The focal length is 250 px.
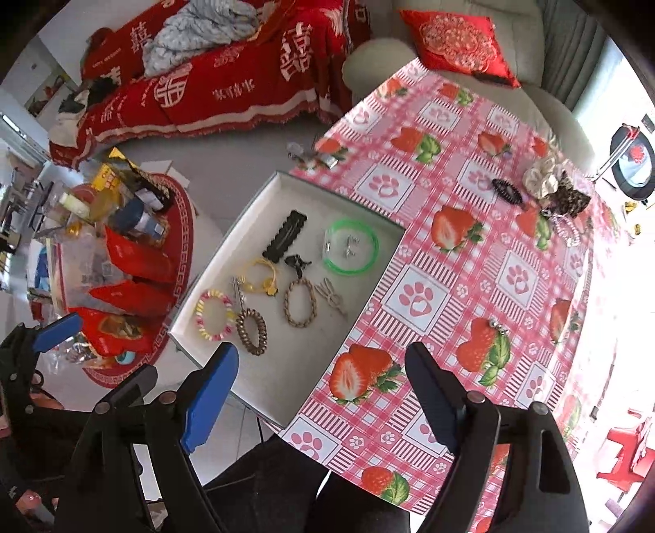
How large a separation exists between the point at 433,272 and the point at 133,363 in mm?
752

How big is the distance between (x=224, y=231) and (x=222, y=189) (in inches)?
8.99

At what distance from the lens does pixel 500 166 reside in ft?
1.14

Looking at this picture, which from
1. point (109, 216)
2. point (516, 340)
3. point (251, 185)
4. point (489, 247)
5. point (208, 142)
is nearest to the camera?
point (516, 340)

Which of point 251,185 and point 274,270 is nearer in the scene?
point 274,270

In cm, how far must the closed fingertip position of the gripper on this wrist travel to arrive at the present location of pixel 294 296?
20.1

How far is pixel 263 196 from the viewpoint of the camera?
1.166 ft

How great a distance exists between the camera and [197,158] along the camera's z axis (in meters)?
1.15

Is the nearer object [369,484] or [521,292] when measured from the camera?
[369,484]

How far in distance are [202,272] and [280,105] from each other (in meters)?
0.94

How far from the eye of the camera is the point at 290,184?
0.36 meters

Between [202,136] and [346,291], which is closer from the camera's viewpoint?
[346,291]

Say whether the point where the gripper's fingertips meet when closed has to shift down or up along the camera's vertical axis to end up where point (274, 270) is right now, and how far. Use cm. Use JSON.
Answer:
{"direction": "up", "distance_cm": 4.9}

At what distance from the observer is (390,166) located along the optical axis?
1.205 ft

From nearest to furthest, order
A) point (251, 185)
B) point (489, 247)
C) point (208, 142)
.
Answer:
point (489, 247)
point (251, 185)
point (208, 142)

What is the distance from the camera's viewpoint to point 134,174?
0.47 metres

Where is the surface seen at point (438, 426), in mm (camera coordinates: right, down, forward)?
(44, 55, 76)

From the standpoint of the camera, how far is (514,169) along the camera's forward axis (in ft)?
1.12

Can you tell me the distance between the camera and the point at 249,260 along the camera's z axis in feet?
1.15

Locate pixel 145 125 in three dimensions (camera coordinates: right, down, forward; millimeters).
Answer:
(-1055, -929, 1030)

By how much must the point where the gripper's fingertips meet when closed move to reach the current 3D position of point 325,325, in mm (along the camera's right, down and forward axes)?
(4, 20, 185)

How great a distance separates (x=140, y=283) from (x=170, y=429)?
21.11 inches

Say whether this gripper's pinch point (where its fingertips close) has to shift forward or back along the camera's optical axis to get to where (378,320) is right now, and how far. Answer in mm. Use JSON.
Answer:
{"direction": "forward", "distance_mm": 182}

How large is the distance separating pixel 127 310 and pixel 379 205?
58.7 cm

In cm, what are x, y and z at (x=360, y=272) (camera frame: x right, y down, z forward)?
(5.2, -1.0, 32.4)

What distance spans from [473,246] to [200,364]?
0.41 meters

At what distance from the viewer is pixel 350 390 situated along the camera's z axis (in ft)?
0.97
